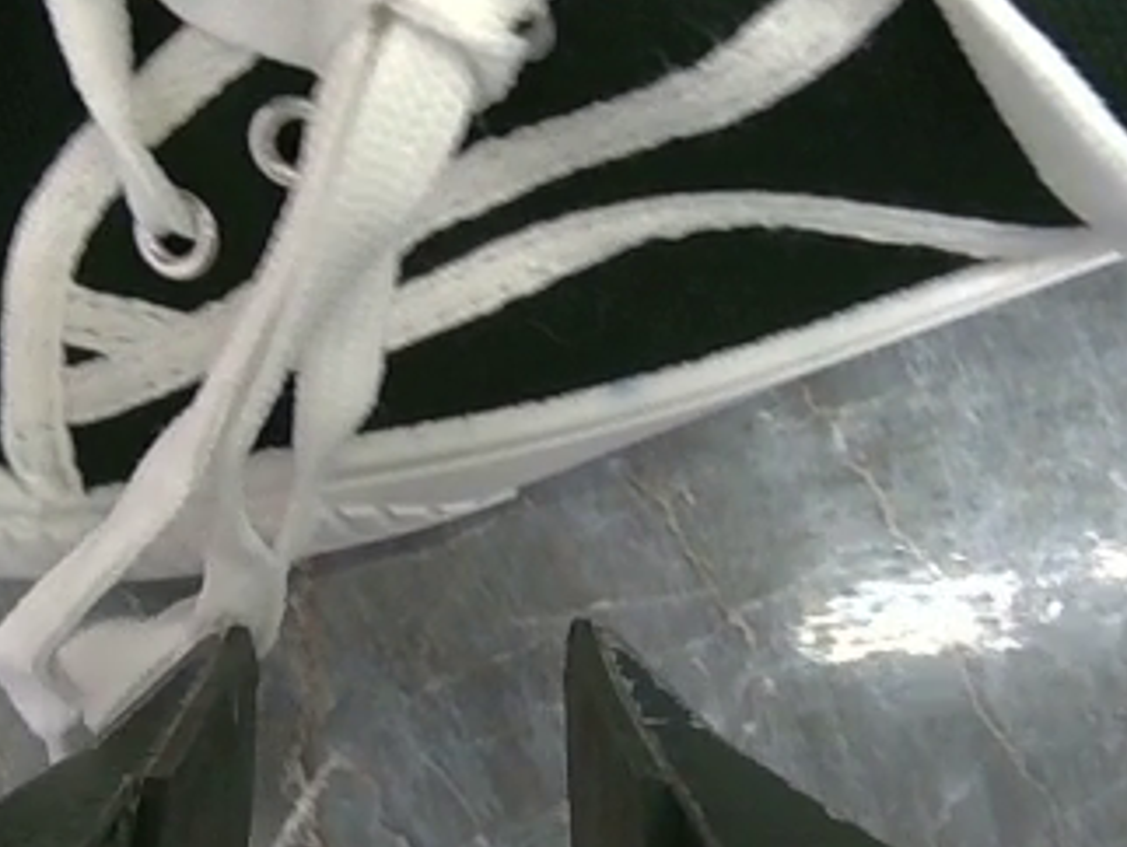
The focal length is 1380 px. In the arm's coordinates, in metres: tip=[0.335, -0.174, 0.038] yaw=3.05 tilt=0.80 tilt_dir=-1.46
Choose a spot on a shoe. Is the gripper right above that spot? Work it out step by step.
Shoe: pixel (215, 117)
Going straight down, the gripper lands at: (458, 614)
Error right in the image ≈ -0.014 m
Error up in the image ≈ 0.056 m
Image right, in the arm's axes = (cos(yaw), sin(yaw)) = (cos(3.05), sin(3.05)) = (-0.996, 0.091)
Image up, in the arm's axes = (-sin(yaw), cos(yaw)) = (-0.091, -0.996)
Move = error right * image right + error up * image up = -0.014 * (-0.996, 0.091) + 0.056 * (-0.091, -0.996) = (0.009, -0.057) m
Target = tip + move = (0.335, -0.174) + (0.009, -0.057) = (0.344, -0.231) m
Distance to move = sqrt(0.009^2 + (-0.057)^2) = 0.058 m
Lined up (within 0.02 m)? 0.058 >= 0.02, so no
